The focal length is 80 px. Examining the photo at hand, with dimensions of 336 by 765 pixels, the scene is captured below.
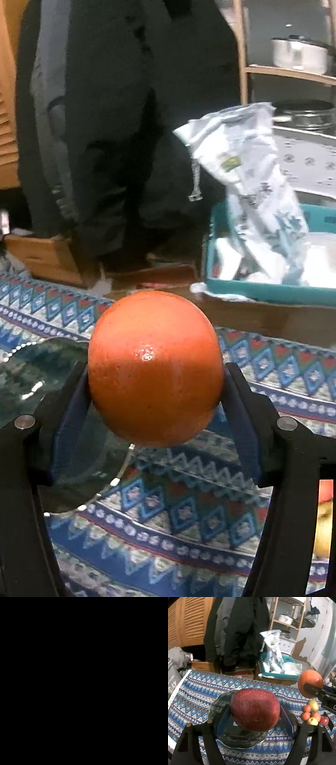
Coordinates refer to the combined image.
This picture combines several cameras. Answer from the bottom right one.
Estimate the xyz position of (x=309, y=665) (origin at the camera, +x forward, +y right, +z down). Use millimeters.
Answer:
(1560, 1399, -408)

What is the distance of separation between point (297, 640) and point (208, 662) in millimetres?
1662

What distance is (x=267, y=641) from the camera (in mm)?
470

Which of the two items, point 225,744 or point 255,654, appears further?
point 255,654

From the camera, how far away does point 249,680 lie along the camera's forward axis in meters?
0.426

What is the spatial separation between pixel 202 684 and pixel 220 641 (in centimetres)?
32.0

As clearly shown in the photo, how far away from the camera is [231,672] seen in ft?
2.588

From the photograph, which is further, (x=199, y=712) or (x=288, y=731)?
(x=199, y=712)

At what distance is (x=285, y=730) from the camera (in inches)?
10.17

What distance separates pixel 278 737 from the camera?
230 millimetres

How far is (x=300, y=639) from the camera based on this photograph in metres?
1.275

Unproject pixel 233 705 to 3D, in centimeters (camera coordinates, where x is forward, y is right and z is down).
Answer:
(9.4, -2.3, 3.1)

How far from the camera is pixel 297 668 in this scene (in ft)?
1.884

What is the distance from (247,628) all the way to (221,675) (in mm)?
346

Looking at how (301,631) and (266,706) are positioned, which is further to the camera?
(301,631)

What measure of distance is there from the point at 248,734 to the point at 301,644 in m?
1.858

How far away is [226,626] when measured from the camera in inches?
16.03

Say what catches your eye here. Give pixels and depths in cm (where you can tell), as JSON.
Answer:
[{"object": "dark glass plate", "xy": [218, 704]}, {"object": "big red apple", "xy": [255, 709], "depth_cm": 8.3}]
